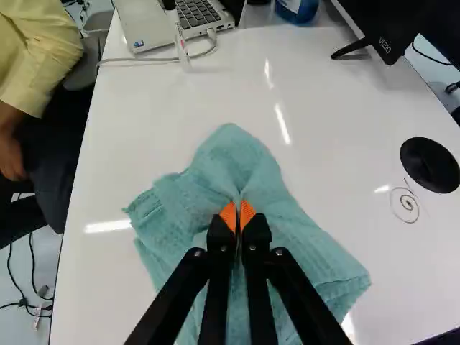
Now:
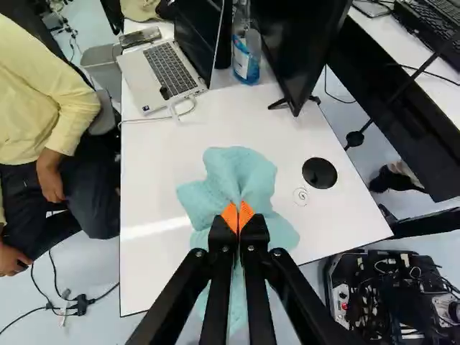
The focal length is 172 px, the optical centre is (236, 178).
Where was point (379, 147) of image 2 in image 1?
hidden
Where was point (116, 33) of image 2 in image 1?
out of view
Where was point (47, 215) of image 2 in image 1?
[13, 199]
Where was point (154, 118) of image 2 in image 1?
[151, 58]
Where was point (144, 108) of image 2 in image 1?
[136, 44]
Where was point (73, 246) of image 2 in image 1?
[57, 236]
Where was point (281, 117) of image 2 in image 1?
[353, 71]
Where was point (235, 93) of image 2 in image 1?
[278, 33]
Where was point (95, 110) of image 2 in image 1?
[75, 54]
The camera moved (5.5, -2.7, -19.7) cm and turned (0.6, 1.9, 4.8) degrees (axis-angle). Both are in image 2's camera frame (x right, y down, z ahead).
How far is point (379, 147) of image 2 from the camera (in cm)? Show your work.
In image 1: hidden, so can't triangulate
Depth by eye ≈ 136.0 cm
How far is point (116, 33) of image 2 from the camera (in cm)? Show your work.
In image 1: out of view, so can't triangulate
Depth by eye ≈ 135.9 cm
